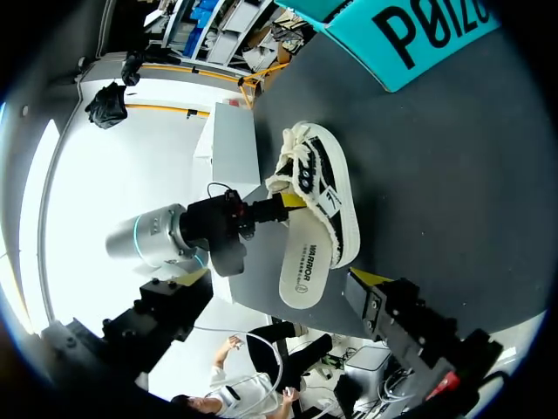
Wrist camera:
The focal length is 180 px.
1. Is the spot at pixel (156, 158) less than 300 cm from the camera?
yes
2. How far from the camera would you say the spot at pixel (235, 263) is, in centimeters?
24.3
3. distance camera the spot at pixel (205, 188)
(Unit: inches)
29.1
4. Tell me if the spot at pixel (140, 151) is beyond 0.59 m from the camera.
yes
